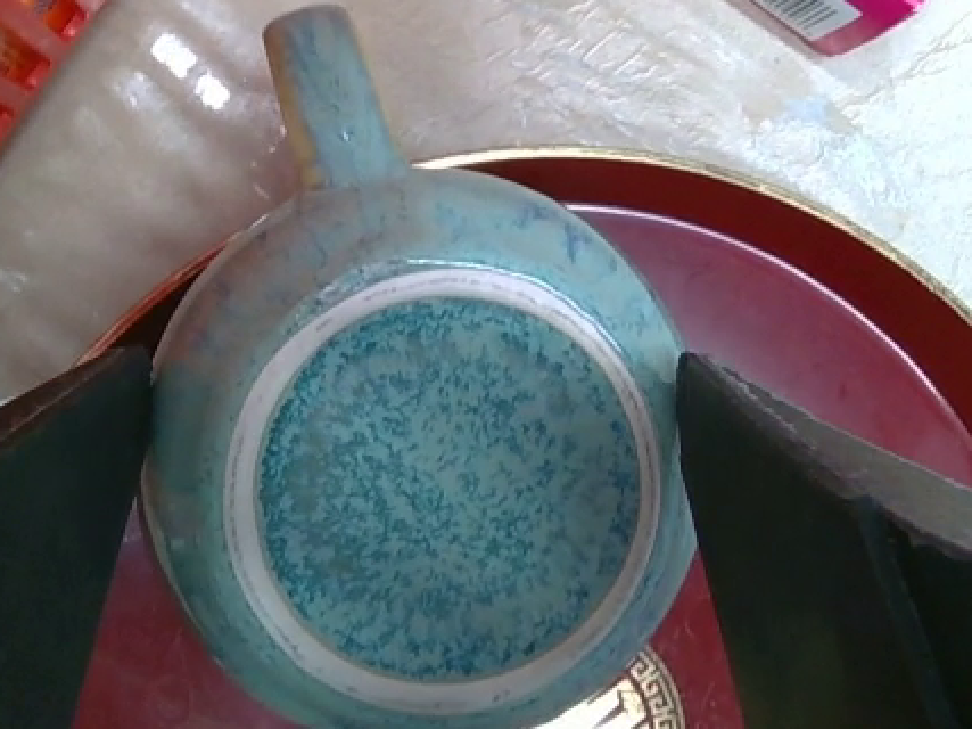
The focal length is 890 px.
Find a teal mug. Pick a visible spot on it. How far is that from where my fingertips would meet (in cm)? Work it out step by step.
Where the fingertips would meet: at (409, 386), depth ≈ 14.8 cm
Teal mug: at (415, 500), depth ≈ 13.4 cm
Forward = object depth - fingertip depth = 13.4 - 14.8 = -1.4 cm
Right of the fingertips ≈ 0.2 cm
Down from the fingertips ≈ 1.5 cm
Distance = sqrt(forward^2 + right^2 + down^2) = sqrt((-1.4)^2 + 0.2^2 + 1.5^2) = 2.1 cm
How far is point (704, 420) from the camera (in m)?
0.132
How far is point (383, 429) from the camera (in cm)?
13.4
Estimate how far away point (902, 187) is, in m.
0.248
